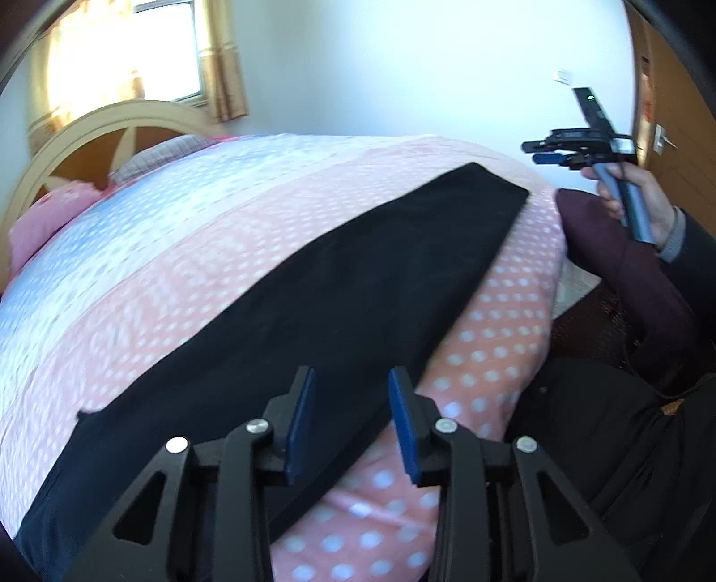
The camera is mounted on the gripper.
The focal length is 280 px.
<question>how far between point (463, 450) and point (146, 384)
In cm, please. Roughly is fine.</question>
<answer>21 centimeters</answer>
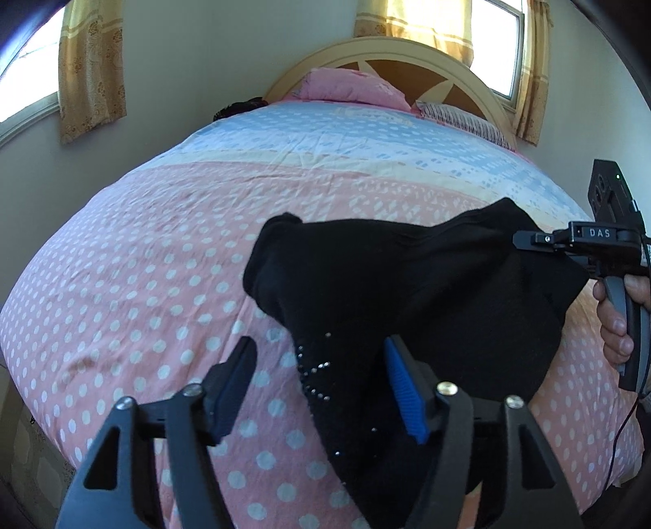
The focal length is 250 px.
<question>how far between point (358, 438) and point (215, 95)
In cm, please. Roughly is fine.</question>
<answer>224 centimeters</answer>
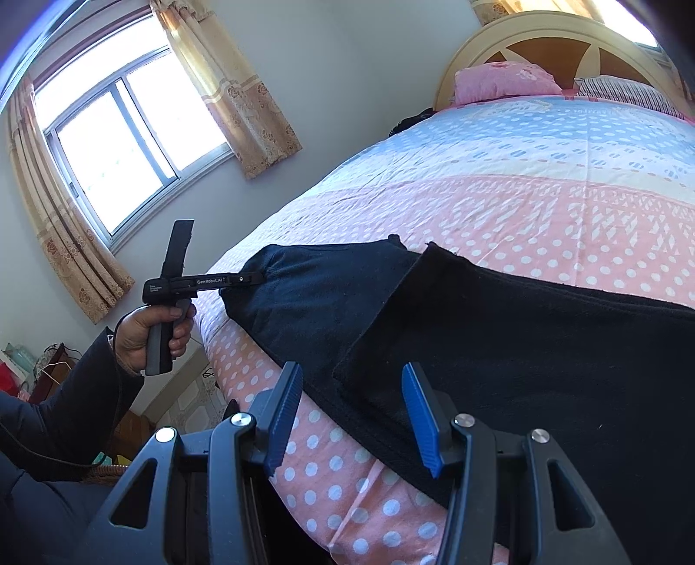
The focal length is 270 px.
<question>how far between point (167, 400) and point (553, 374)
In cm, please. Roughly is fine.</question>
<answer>186 centimeters</answer>
